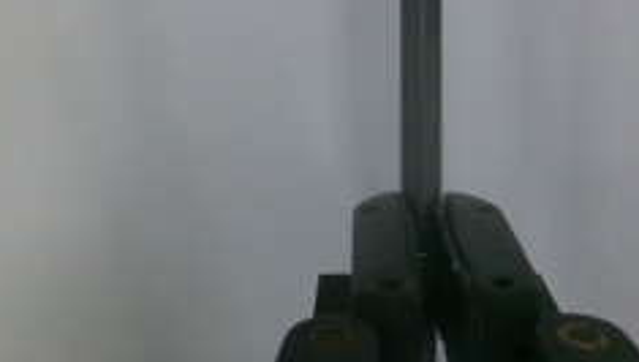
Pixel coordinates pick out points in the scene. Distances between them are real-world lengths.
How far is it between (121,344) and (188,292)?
2.3 cm

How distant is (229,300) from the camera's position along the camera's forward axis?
15.7 centimetres

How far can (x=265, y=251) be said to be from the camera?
158mm

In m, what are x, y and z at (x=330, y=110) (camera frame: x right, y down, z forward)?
(0.003, -0.019, 0.161)

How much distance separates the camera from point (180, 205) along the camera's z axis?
6.44 inches

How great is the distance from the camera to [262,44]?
167 mm

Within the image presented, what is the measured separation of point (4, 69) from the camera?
7.02 inches

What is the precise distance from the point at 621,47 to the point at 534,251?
0.059 meters

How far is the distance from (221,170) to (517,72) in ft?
0.274

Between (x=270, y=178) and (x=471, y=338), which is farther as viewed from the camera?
(x=270, y=178)

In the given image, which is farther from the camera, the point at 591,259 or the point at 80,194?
the point at 80,194

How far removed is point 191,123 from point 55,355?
0.072m

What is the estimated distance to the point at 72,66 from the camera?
175 mm

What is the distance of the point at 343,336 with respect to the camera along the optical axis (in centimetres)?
6.9

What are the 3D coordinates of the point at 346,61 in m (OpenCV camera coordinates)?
(0.008, -0.032, 0.162)

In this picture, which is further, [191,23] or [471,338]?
[191,23]

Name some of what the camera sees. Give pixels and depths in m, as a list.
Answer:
- stick (420, 47): 0.089 m

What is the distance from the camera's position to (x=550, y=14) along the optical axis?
0.155 m
